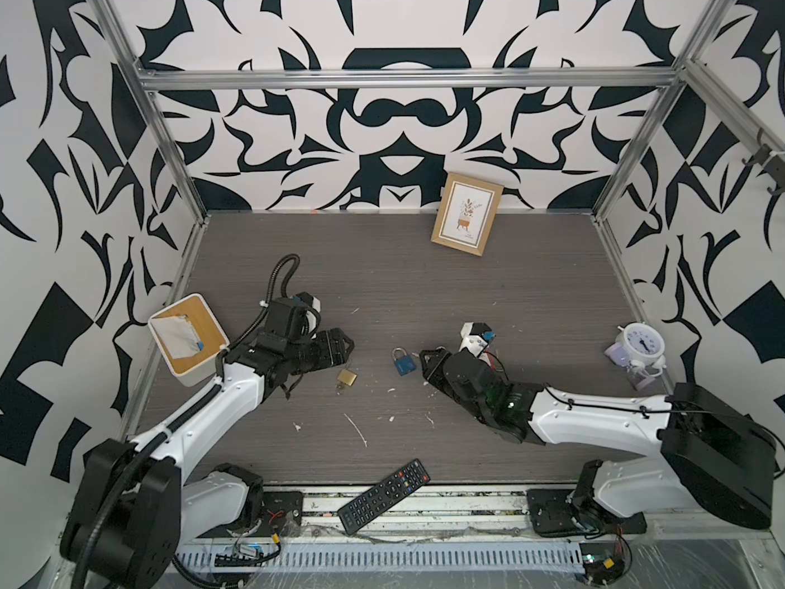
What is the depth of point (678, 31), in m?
0.896
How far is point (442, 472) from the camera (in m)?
0.803
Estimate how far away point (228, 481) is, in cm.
62.4
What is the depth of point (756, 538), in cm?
73.7
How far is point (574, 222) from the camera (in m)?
1.257
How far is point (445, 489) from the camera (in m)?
0.792
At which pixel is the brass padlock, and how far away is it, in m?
(348, 377), 0.923 m
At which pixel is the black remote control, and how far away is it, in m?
(362, 509), 0.743 m
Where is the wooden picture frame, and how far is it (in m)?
(464, 218), 1.128 m
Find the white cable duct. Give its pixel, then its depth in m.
(279, 557), 0.714 m
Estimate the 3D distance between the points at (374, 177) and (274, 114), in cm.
30.4
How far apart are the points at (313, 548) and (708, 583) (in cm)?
65.5
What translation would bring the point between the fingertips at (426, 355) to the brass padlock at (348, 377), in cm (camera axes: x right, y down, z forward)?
-16.3, 6.1, 6.0
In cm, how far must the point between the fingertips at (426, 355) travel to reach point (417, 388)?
9.5
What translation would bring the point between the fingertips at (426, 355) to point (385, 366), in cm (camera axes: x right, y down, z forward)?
-8.1, 4.0, 7.1
